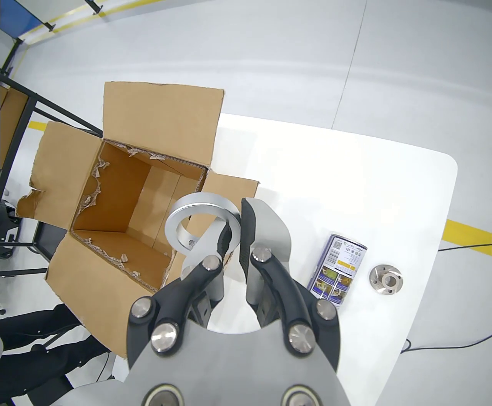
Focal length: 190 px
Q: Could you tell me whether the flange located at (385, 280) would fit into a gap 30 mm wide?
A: No.
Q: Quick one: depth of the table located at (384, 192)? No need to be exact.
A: 371 mm from the camera.
